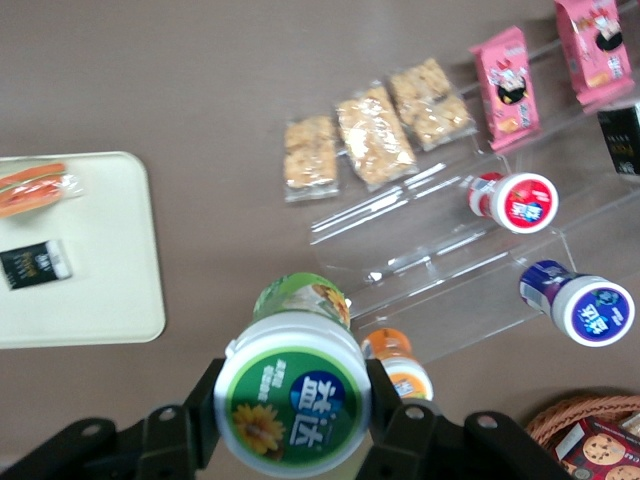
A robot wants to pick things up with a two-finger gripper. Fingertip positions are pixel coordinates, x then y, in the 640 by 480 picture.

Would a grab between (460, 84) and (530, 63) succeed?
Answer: Yes

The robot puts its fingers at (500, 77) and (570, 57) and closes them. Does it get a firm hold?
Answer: No

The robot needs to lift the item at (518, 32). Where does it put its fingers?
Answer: [[463, 107], [534, 79]]

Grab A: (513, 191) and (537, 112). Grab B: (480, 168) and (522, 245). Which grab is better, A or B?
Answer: B

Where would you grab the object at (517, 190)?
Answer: [[504, 239], [522, 163]]

